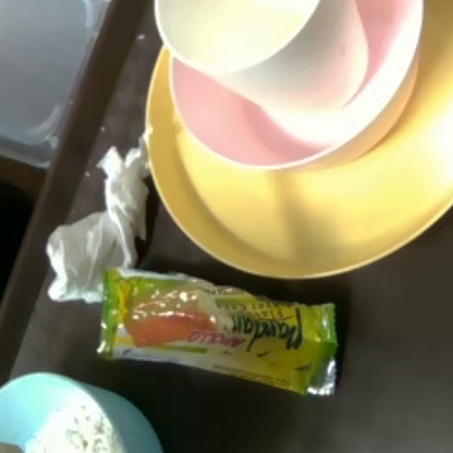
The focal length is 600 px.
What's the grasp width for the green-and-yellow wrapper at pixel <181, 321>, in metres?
roughly 0.043 metres
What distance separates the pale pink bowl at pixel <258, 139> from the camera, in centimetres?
Roughly 29.3 centimetres from the viewpoint.
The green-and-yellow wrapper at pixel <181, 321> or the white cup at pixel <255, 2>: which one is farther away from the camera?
The green-and-yellow wrapper, by depth.
